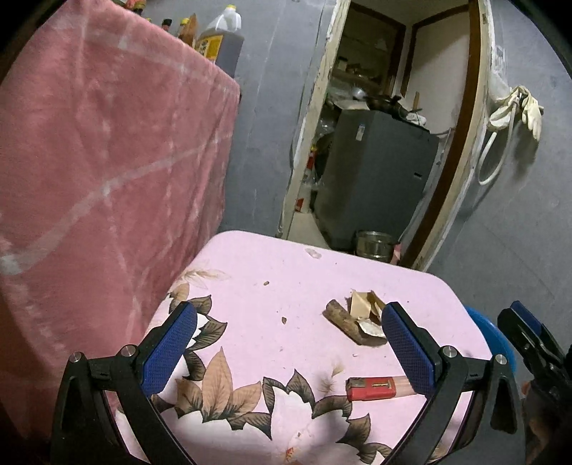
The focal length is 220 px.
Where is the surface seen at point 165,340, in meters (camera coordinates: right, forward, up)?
(-0.050, 0.073, -0.040)

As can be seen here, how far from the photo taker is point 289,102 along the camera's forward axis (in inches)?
22.20

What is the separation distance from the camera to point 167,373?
0.225 feet

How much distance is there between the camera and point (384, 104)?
3.400 feet

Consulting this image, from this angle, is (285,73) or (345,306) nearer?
(345,306)

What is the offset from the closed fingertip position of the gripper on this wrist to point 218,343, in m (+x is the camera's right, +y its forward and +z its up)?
(-0.058, 0.036, -0.053)

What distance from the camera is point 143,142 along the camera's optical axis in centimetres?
14.6

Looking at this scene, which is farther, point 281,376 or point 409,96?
point 409,96

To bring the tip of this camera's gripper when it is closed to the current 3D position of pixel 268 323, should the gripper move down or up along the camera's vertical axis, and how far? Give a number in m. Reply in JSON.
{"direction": "down", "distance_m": 0.045}

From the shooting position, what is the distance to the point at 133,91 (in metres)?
0.104

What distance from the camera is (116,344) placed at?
0.374 ft

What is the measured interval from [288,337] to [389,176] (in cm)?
113.2

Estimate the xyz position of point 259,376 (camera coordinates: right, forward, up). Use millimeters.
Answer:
(-22, 151, -108)

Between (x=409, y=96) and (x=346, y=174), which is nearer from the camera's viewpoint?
(x=346, y=174)

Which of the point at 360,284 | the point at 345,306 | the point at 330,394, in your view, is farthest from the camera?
the point at 360,284

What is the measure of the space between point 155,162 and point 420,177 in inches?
52.27

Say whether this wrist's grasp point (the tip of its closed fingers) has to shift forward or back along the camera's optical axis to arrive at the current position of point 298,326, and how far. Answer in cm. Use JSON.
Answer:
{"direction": "forward", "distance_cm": 7.8}

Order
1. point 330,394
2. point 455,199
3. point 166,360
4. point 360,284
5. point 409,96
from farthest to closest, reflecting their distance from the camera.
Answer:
point 409,96 > point 455,199 > point 360,284 > point 330,394 > point 166,360

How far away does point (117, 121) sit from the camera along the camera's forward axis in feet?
0.335

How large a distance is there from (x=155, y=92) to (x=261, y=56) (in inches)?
21.25

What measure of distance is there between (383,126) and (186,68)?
104.3cm

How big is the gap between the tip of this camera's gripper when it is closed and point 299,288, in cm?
13.2

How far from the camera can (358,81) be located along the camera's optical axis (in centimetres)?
149.2

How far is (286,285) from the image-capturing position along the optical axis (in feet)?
0.847

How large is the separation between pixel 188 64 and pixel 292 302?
0.976 ft

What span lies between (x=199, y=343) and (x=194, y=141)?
0.255 m

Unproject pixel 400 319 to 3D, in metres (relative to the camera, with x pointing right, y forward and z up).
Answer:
(0.053, 0.088, -0.036)
